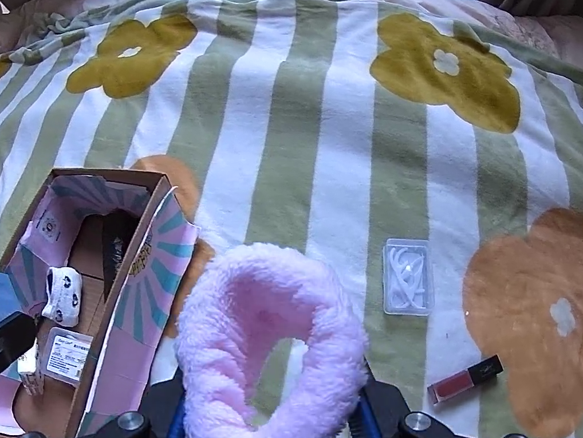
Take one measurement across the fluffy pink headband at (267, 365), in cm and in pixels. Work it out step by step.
True size ≈ 4.8 cm
Endpoints: (183, 375), (363, 355)
Size in the image = √((363 - 183)² + (375 - 355)²) = 181 px
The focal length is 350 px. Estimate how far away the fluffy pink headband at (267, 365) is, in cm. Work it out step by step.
Depth = focal length × true size / size in the image = 350 × 4.8 / 181 = 9.3 cm
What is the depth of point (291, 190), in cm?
41.3
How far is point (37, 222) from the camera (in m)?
0.34
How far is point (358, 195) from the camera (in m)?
0.40
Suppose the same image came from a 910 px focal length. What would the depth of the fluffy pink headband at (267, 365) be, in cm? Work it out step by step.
Depth = focal length × true size / size in the image = 910 × 4.8 / 181 = 24.1 cm
